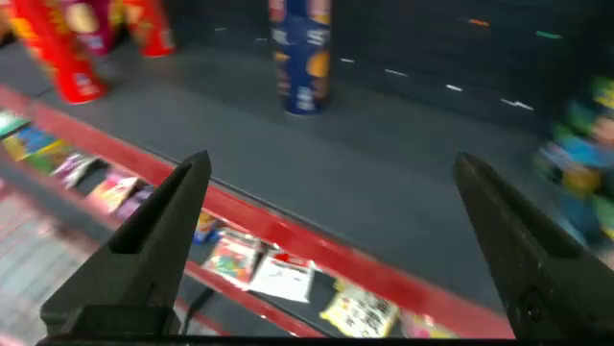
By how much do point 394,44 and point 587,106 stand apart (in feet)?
0.823

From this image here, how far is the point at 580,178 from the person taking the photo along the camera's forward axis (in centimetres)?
36.4

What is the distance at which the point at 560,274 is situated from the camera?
0.071m

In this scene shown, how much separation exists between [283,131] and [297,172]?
0.283 feet

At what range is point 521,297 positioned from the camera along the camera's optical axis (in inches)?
3.29

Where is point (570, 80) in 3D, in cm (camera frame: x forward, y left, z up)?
(39.6, -32.9, 11.9)

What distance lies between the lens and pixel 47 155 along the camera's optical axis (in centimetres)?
98.2

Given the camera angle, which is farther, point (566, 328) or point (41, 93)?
point (41, 93)

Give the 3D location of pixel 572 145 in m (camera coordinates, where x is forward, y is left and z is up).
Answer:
(0.352, -0.295, 0.033)

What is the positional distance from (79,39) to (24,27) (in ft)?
0.202

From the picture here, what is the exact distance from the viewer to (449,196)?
380 mm

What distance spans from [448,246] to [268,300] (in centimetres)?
48.3

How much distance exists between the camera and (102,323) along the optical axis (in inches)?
2.44

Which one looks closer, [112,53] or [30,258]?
[112,53]

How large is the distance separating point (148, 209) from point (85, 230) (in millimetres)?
1477

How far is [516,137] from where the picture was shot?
45.2 centimetres

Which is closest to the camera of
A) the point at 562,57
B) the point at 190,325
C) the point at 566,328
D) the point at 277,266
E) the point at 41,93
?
the point at 566,328

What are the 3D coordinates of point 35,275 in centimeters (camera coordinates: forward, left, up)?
(126.9, 110.0, -40.4)

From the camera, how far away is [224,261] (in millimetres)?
749

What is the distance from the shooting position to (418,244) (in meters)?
0.337

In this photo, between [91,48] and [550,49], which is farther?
[91,48]

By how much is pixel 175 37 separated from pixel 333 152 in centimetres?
47.7

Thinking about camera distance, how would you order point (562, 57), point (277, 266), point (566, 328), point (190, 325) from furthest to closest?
point (190, 325)
point (277, 266)
point (562, 57)
point (566, 328)
